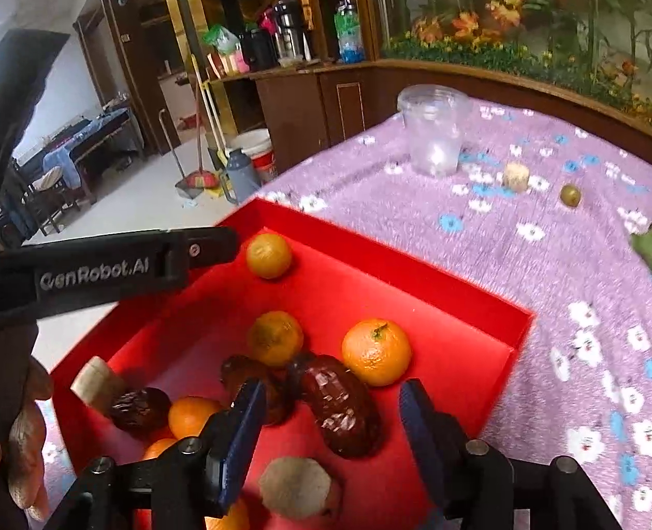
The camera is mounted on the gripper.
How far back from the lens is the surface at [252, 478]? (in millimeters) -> approx. 132 millimeters
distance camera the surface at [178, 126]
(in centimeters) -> approx. 366.3 centimeters
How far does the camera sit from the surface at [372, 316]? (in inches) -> approx. 7.8 inches
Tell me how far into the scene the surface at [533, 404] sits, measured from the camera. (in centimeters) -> approx. 13.5 centimeters
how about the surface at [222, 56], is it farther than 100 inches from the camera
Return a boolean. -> false
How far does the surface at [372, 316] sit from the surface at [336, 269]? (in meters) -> approx. 0.050 meters
